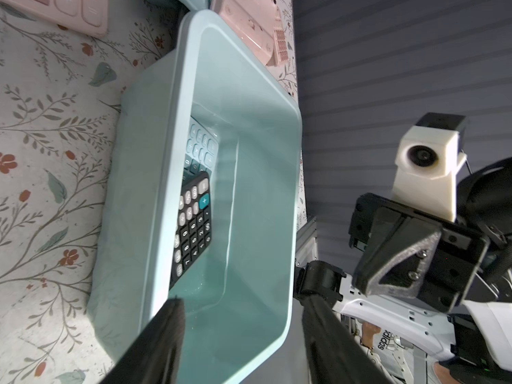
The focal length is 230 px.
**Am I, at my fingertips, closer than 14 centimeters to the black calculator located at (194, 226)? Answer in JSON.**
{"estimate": false}

